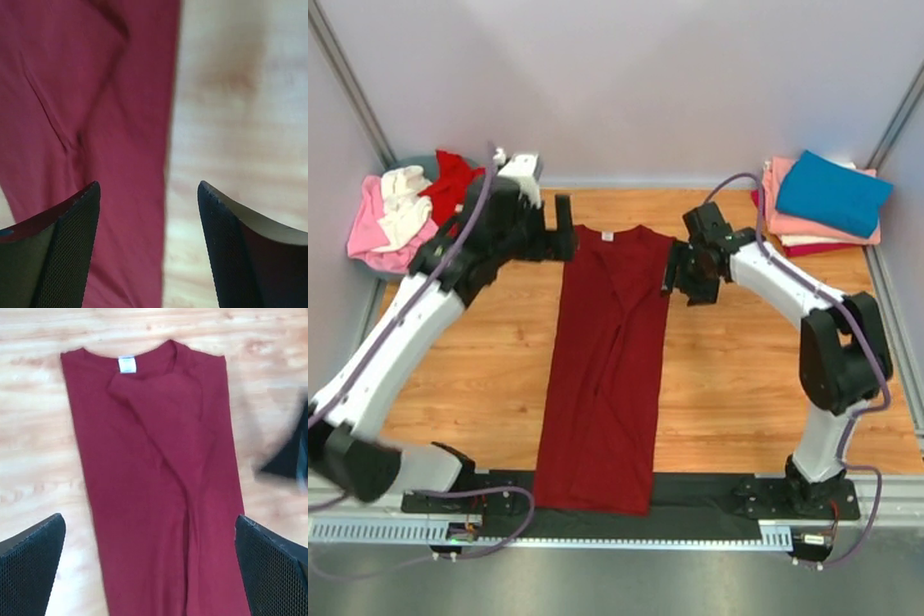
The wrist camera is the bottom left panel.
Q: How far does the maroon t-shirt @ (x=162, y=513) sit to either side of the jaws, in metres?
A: 0.017 m to the right.
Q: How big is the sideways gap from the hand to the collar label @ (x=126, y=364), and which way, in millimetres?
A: 40 mm to the left.
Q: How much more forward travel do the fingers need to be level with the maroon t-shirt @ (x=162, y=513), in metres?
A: Approximately 0.172 m.
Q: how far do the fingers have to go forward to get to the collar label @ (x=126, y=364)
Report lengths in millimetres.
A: Approximately 361 mm.
